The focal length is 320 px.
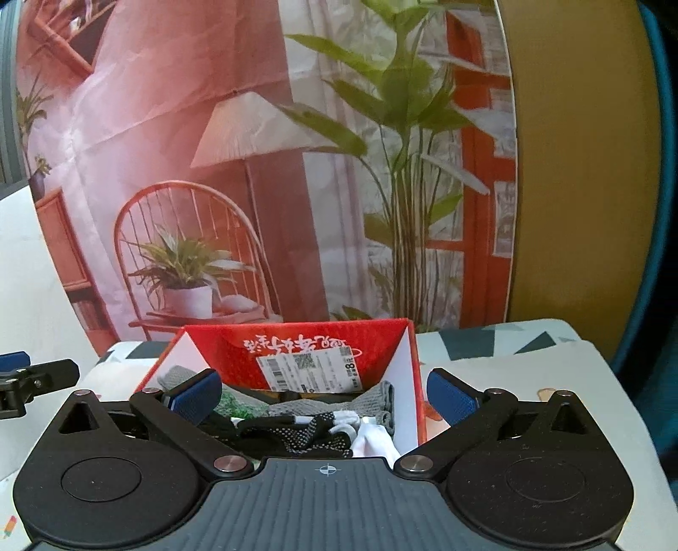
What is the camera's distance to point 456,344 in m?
0.504

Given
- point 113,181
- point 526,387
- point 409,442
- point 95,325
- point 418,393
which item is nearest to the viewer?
point 409,442

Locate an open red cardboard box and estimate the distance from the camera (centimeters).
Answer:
[393, 352], 38.1 centimeters

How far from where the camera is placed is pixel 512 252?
555 mm

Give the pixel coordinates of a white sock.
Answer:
[375,441]

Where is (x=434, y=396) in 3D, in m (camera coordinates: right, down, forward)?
(0.046, 0.042, 0.124)

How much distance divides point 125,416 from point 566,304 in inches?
27.68

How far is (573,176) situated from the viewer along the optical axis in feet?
1.316

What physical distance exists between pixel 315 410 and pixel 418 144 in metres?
0.449

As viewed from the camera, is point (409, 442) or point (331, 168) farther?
point (331, 168)

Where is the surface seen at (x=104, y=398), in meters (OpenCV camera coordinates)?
(-0.429, 0.197, 0.481)

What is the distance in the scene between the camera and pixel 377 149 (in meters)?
0.507

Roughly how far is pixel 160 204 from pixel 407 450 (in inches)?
25.76

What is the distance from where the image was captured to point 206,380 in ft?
0.389

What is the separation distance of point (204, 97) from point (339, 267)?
0.437 m

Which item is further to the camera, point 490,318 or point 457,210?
point 490,318

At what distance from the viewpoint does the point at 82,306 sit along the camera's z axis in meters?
0.803

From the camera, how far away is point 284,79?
0.456 meters

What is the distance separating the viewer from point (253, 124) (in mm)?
505
